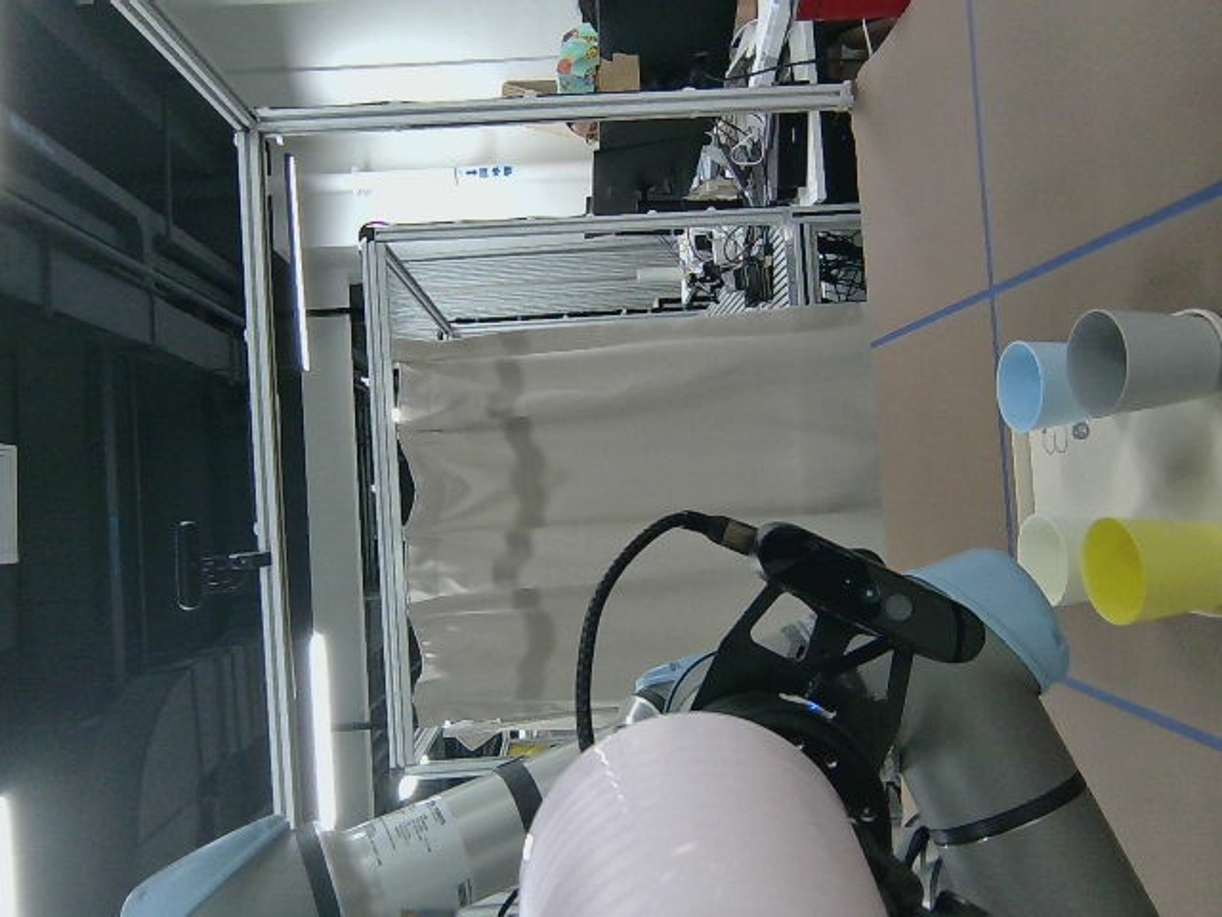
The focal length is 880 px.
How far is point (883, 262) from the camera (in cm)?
127.6
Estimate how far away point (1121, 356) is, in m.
0.640
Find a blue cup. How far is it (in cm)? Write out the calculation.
Pixel: (1037, 400)
Endpoints: (1031, 343), (1045, 426)
Span in the image = sqrt((1045 - 1031)^2 + (426 - 343)^2) = 84 px
Real span ≈ 6.8 cm
Distance = focal length * real span / span in the image = 880 * 6.8 / 84 = 71.2 cm
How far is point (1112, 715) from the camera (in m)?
0.776
